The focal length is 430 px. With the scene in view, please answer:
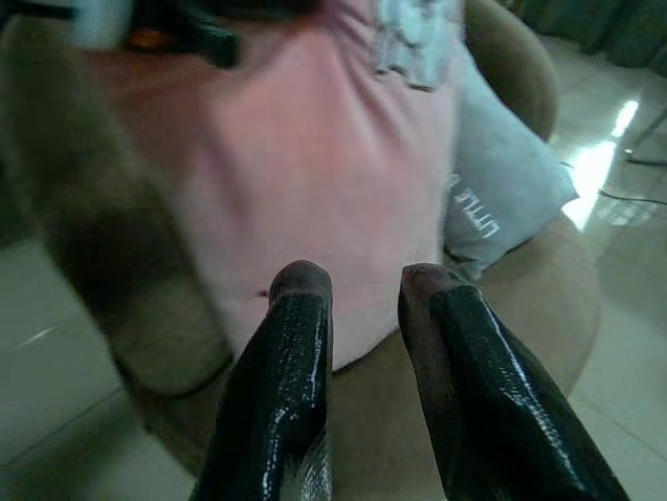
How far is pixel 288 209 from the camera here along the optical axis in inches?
11.13

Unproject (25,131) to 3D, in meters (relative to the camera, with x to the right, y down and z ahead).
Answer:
(-0.257, -0.099, 0.353)

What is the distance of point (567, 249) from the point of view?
2.154 ft

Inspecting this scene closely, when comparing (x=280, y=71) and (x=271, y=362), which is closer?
(x=271, y=362)

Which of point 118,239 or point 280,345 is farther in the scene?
point 118,239

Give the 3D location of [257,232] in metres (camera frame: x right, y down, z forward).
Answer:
(-0.051, -0.012, 0.283)

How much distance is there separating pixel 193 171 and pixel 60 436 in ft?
2.747

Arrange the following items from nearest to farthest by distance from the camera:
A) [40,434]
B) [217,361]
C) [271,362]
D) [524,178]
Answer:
[271,362] → [217,361] → [524,178] → [40,434]

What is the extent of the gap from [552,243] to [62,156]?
64.2 centimetres

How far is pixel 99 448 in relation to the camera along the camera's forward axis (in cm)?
83.2

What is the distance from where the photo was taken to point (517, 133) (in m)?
0.585

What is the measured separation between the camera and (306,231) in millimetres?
297

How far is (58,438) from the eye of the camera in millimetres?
828

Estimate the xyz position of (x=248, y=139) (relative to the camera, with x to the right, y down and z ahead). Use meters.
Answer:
(-0.050, -0.065, 0.251)

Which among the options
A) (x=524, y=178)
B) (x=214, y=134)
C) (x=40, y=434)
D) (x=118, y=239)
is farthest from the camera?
(x=40, y=434)

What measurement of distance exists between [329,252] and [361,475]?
0.788ft

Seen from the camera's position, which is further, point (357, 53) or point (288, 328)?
point (357, 53)

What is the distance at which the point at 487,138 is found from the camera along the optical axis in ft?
1.865

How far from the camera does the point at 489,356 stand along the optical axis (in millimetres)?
62

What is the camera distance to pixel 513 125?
591mm

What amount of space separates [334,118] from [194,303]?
22.7 cm

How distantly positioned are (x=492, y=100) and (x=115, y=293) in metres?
0.540

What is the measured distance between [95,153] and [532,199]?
508 millimetres
